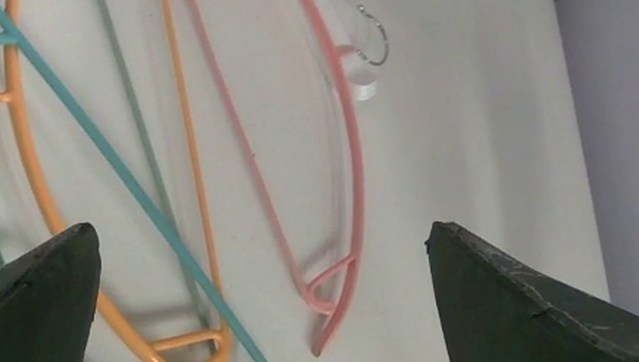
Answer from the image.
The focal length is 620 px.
Between point column 41, row 128 and point column 364, row 94, the one that comes first in depth is point column 41, row 128.
Between point column 415, row 187 and point column 134, row 196, the one closer to the camera is point column 134, row 196.
Point column 354, row 93 appears at a camera distance of 529 mm.
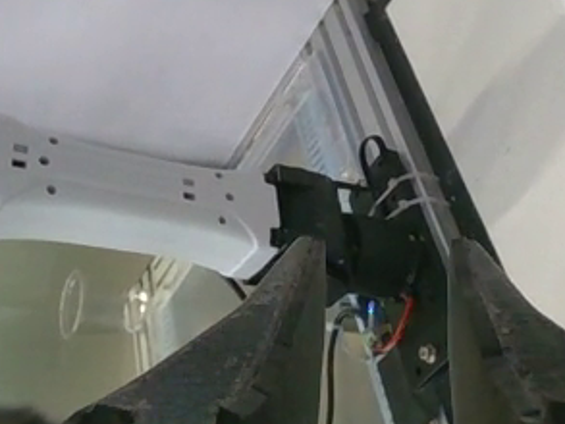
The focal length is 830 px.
Between point column 0, row 355 and point column 87, row 162, the one that comes first in depth is point column 87, row 162.
Between point column 16, row 226 and point column 74, row 371, the one closer to the camera is point column 16, row 226.
Point column 58, row 149 appears at a camera distance of 519 mm.
